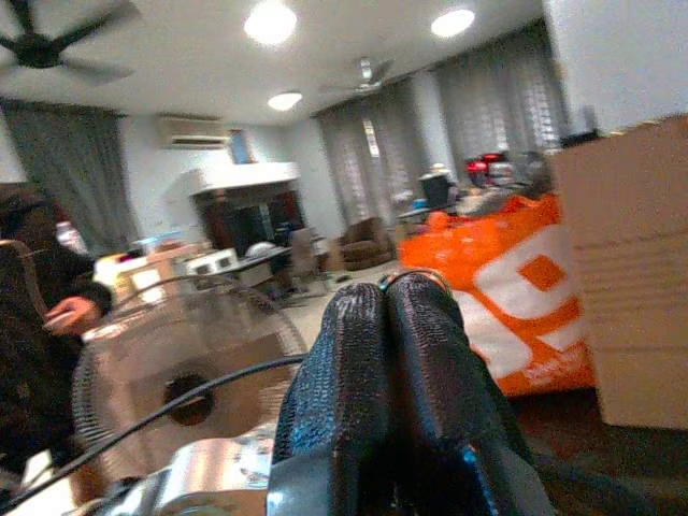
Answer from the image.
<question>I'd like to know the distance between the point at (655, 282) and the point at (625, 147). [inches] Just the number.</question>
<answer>6.7</answer>
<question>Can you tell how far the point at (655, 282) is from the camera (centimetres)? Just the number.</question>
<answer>52.9</answer>
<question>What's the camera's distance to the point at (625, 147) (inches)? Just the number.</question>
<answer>20.5</answer>
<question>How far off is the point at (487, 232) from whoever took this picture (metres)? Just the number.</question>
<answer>0.700</answer>
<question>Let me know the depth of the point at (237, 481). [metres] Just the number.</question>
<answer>0.245</answer>
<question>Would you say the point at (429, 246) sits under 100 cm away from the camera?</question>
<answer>yes</answer>
